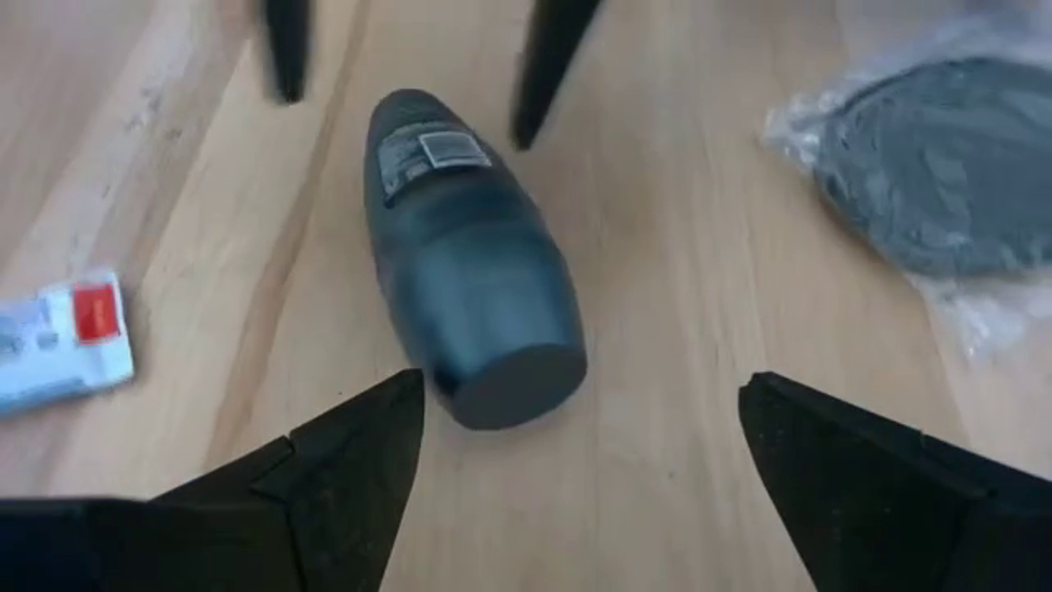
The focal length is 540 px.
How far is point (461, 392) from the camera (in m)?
0.107
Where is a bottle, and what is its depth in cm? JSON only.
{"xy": [477, 313], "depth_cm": 10.7}
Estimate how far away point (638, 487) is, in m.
0.126
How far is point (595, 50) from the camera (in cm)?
19.2
